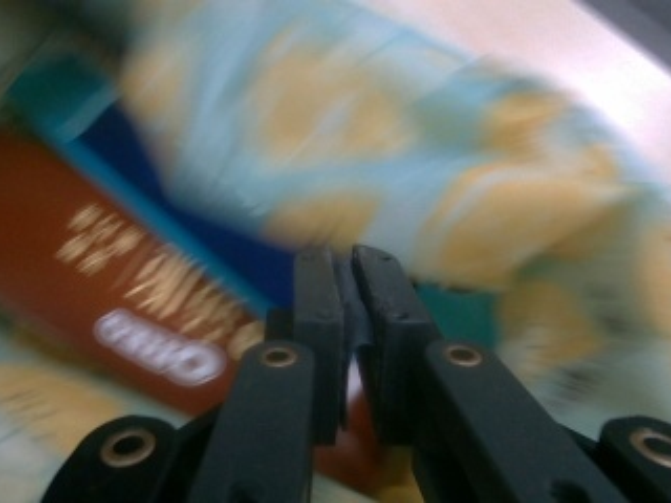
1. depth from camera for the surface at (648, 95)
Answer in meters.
0.310 meters
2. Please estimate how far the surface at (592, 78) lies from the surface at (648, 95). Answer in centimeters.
3.8 centimeters
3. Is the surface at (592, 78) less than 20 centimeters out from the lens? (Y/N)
N
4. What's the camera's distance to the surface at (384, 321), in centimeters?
7.5 centimeters
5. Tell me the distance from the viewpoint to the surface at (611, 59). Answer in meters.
0.318 meters
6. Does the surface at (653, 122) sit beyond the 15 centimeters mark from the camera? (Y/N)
Y
